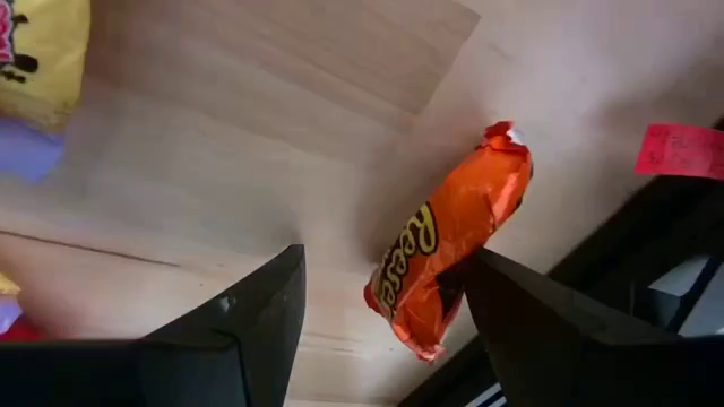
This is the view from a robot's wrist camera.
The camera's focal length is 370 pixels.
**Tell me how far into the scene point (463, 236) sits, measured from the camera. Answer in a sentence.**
The distance between the lens and point (463, 236) is 8.9 centimetres.

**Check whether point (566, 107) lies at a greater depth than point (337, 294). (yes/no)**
No

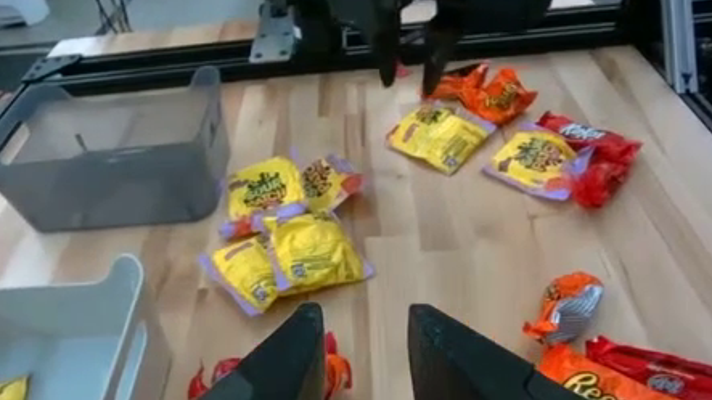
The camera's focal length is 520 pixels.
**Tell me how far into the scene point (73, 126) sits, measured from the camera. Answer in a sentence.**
The distance between the lens and point (73, 126) is 53.0 centimetres.

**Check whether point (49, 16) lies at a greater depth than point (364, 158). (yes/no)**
Yes

